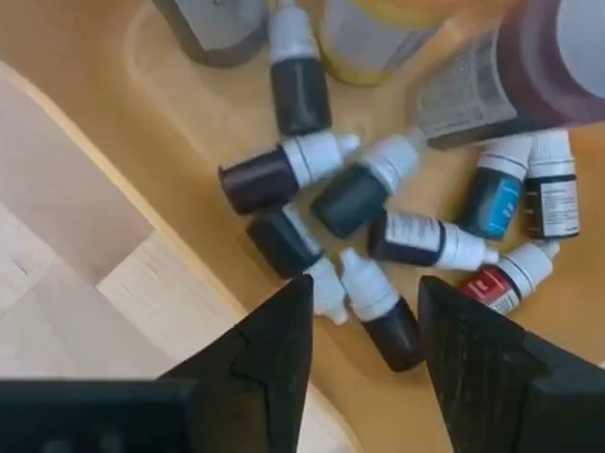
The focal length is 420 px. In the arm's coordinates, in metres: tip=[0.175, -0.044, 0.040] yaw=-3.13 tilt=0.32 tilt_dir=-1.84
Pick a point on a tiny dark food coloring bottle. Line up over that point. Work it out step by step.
Tiny dark food coloring bottle: pixel (412, 240)
Spot straight below the gripper: (353, 267)
Gap right in the image ≈ 0.019 m
Gap up in the image ≈ 0.010 m
Image right, in the arm's axes = (cos(yaw), sin(yaw)) = (cos(-3.13), sin(-3.13)) = (-1.000, -0.012)
Image up, in the arm's axes = (-sin(yaw), cos(yaw)) = (0.012, -1.000)
Move = gap right * image right + gap up * image up = 0.019 * (-1.000, -0.012) + 0.010 * (0.012, -1.000) = (-0.019, -0.010) m
Target = tip + move = (0.175, -0.044) + (-0.019, -0.010) = (0.156, -0.054) m
Length of the move = sqrt((-0.019)^2 + (-0.010)^2) = 0.021 m
Lined up to begin with (within 0.02 m)? 0.021 >= 0.02, so no
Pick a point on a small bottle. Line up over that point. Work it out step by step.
Small bottle: pixel (263, 182)
Spot straight below the gripper: (353, 267)
Gap right in the image ≈ -0.032 m
Gap up in the image ≈ 0.029 m
Image right, in the arm's axes = (cos(yaw), sin(yaw)) = (cos(-3.13), sin(-3.13)) = (-1.000, -0.012)
Image up, in the arm's axes = (-sin(yaw), cos(yaw)) = (0.012, -1.000)
Move = gap right * image right + gap up * image up = -0.032 * (-1.000, -0.012) + 0.029 * (0.012, -1.000) = (0.032, -0.029) m
Target = tip + move = (0.175, -0.044) + (0.032, -0.029) = (0.207, -0.073) m
Length of the move = sqrt(0.032^2 + (-0.029)^2) = 0.043 m
Lined up to begin with (within 0.02 m)? 0.043 >= 0.02, so no
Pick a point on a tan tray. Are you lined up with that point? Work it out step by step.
Tan tray: pixel (166, 117)
Spot straight below the gripper: (353, 267)
Gap right in the image ≈ -0.067 m
Gap up in the image ≈ 0.053 m
Image right, in the arm's axes = (cos(yaw), sin(yaw)) = (cos(-3.13), sin(-3.13)) = (-1.000, -0.012)
Image up, in the arm's axes = (-sin(yaw), cos(yaw)) = (0.012, -1.000)
Move = gap right * image right + gap up * image up = -0.067 * (-1.000, -0.012) + 0.053 * (0.012, -1.000) = (0.068, -0.052) m
Target = tip + move = (0.175, -0.044) + (0.068, -0.052) = (0.243, -0.096) m
Length of the move = sqrt(0.068^2 + (-0.052)^2) = 0.086 m
Lined up (within 0.02 m)? 0.086 >= 0.02, so no
